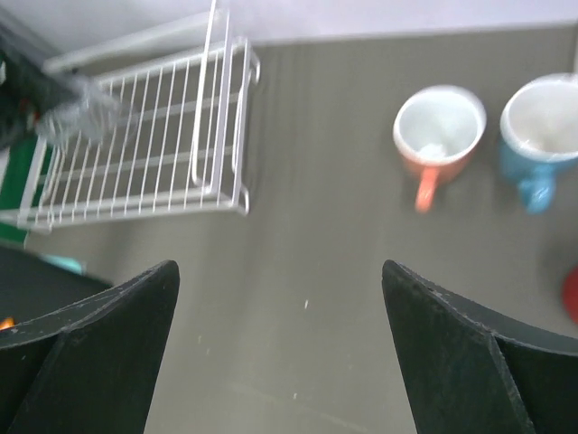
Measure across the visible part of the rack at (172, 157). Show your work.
Actual size ≈ 29.7 cm
Opposite edges: (121, 38), (136, 218)
Apparent size = √((136 − 121)² + (218 − 38)²) = 181 px
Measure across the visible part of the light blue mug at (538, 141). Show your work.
Actual size ≈ 12.0 cm
Opposite edges: (538, 79), (538, 212)
Apparent size = 212 − 79 = 133 px
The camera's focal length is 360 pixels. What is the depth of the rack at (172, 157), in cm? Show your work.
Depth = focal length × actual size ÷ apparent size = 360 × 29.7 ÷ 181 = 59.1 cm
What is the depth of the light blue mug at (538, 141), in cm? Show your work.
Depth = focal length × actual size ÷ apparent size = 360 × 12.0 ÷ 133 = 32.5 cm
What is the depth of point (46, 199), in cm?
62.3
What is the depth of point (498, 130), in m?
0.423
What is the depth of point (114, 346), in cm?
9.2
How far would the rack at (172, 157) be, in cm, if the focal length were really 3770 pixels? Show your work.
Depth = focal length × actual size ÷ apparent size = 3770 × 29.7 ÷ 181 = 618.6 cm
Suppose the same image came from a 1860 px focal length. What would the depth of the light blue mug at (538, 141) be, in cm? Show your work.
Depth = focal length × actual size ÷ apparent size = 1860 × 12.0 ÷ 133 = 167.8 cm
